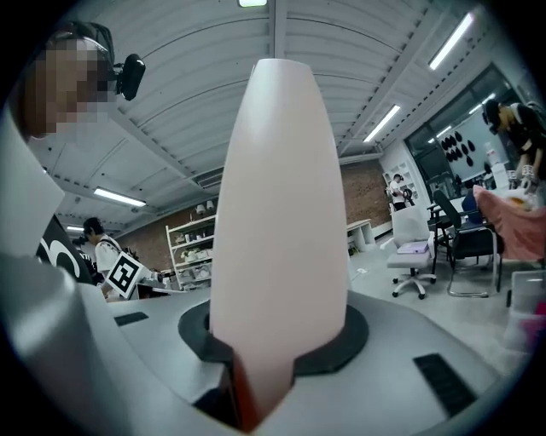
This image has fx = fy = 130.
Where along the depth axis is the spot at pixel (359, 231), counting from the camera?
approximately 9.7ft
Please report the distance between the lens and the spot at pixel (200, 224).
approximately 9.7ft
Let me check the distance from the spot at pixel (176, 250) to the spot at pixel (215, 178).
approximately 7.8ft
